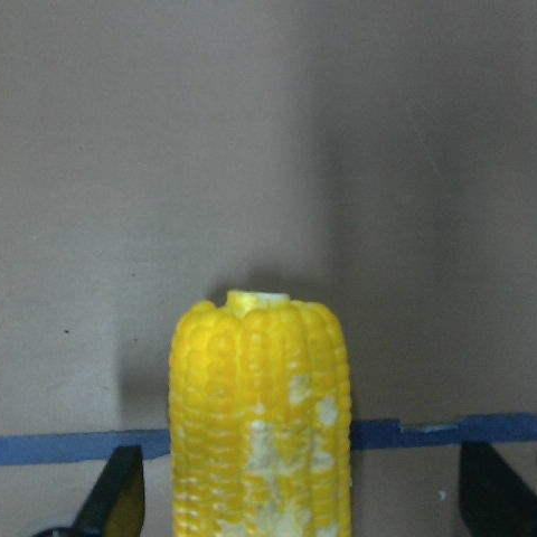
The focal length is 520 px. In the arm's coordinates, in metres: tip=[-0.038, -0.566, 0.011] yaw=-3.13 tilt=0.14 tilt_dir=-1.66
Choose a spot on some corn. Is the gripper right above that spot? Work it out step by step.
Corn: at (260, 388)
Spot straight below the gripper: (297, 456)
Offset right in the image ≈ -0.011 m
Offset up in the image ≈ 0.027 m
Image right, in the arm's axes = (cos(yaw), sin(yaw)) = (cos(-3.13), sin(-3.13)) = (-1.000, -0.012)
Image up, in the arm's axes = (-sin(yaw), cos(yaw)) = (0.012, -1.000)
Move = offset right × image right + offset up × image up = -0.011 × (-1.000, -0.012) + 0.027 × (0.012, -1.000) = (0.011, -0.027) m
Goal = tip + move = (-0.038, -0.566) + (0.011, -0.027) = (-0.027, -0.593) m
Distance to move = √(0.011² + (-0.027)²) = 0.029 m
Lined up (within 0.02 m)? 0.029 ≥ 0.02, so no
